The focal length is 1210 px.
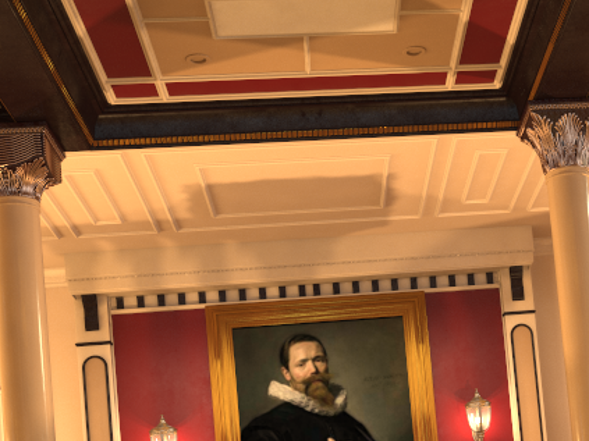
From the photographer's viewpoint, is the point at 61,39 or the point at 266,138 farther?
the point at 266,138

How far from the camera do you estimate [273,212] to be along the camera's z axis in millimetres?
13451

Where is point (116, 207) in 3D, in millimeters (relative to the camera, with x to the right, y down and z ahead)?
(-1754, -72, 13078)

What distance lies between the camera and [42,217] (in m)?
13.2

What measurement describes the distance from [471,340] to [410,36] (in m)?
5.78

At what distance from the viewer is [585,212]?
973 centimetres

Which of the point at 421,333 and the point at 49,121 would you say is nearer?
the point at 49,121

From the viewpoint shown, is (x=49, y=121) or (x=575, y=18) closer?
(x=575, y=18)

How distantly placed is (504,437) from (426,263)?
88.1 inches

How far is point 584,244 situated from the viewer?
9.63m

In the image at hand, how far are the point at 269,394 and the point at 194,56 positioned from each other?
5622mm

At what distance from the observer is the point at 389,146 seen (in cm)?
1184

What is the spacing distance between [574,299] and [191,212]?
5.05 metres

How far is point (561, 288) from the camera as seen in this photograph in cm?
961

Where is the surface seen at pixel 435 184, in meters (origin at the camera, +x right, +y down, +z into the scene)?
(1.43, -0.38, 12.89)

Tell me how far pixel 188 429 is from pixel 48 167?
5101mm

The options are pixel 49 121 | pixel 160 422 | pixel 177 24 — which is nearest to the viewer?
pixel 177 24

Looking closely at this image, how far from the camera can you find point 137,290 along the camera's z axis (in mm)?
14364

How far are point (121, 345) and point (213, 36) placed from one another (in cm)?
601

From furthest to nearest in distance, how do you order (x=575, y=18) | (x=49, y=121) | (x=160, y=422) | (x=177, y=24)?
(x=160, y=422) → (x=49, y=121) → (x=177, y=24) → (x=575, y=18)

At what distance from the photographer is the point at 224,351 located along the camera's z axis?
1442cm

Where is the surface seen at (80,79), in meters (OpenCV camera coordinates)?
(-1.53, -0.96, 9.80)

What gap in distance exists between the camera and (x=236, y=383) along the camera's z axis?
14.3 m
